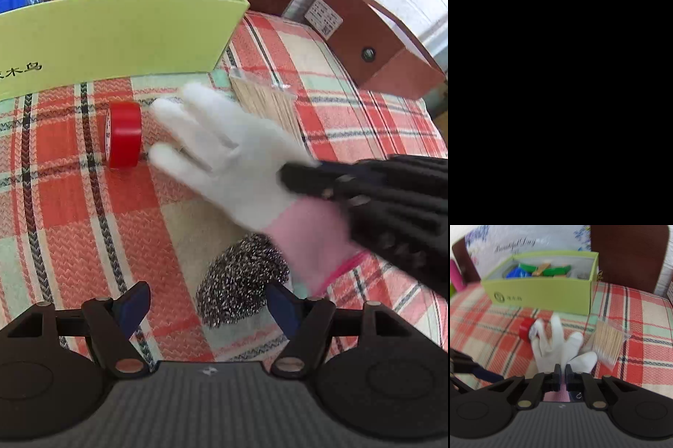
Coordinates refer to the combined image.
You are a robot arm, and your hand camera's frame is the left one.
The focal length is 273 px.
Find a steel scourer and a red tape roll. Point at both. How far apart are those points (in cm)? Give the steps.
Steel scourer: pixel (238, 283), depth ≈ 18.0 cm
Red tape roll: pixel (123, 133), depth ≈ 15.0 cm
Difference across the image ≈ 11.7 cm
Depth difference = 18.0 - 15.0 = 3.0 cm
Straight-line distance = √(difference across the image² + depth difference²) = √(11.7² + 3.0²) = 12.1 cm
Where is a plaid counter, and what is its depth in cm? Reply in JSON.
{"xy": [48, 210], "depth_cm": 15.9}
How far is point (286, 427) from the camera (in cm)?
3.9
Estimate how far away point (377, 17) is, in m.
0.245
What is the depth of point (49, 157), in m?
0.167
